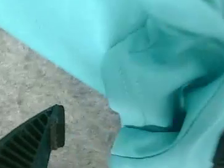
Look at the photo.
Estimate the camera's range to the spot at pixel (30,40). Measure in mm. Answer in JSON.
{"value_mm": 164}

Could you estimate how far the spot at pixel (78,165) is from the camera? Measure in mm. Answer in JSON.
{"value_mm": 217}

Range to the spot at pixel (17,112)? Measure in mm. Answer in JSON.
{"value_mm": 191}

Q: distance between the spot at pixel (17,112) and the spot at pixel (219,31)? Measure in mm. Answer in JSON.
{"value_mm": 137}

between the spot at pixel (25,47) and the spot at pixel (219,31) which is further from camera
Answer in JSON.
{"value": "spot at pixel (25,47)"}

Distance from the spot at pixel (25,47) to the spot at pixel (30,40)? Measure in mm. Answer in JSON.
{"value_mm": 7}

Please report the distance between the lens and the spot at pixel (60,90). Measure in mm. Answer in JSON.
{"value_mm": 185}

